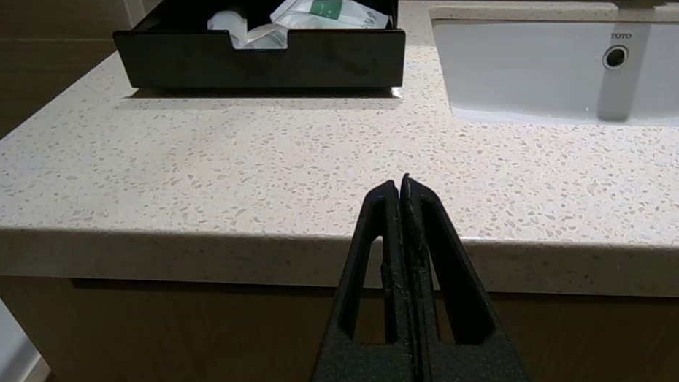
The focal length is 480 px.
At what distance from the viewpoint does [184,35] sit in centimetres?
35.6

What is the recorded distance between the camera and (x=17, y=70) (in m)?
0.552

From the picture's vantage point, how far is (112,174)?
0.302 m

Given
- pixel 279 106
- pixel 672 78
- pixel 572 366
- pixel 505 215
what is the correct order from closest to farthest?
pixel 505 215
pixel 572 366
pixel 279 106
pixel 672 78

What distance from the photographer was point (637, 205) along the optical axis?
0.258m

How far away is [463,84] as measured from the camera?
644 millimetres

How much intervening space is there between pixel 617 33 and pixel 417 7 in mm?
258

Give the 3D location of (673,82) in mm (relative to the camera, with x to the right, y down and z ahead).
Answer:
(450, -147, 622)

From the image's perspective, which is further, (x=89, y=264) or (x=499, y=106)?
(x=499, y=106)

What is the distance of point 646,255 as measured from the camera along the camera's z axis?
0.234 metres

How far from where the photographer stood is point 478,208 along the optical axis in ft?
0.854

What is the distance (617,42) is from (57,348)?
0.690 meters

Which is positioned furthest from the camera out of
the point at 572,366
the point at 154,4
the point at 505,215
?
the point at 154,4

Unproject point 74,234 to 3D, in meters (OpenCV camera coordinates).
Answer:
(-0.145, 0.024, 0.263)

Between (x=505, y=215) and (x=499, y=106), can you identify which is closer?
(x=505, y=215)

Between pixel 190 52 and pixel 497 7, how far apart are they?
0.414m

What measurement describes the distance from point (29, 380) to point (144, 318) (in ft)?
0.787

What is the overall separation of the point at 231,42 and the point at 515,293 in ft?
0.865

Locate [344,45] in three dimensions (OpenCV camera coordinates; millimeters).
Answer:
(4, -107, 356)

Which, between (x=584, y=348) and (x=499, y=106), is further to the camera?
(x=499, y=106)

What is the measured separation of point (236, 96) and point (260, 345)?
19.4 centimetres

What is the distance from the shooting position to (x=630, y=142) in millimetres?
316

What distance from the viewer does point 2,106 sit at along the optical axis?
1.905 ft
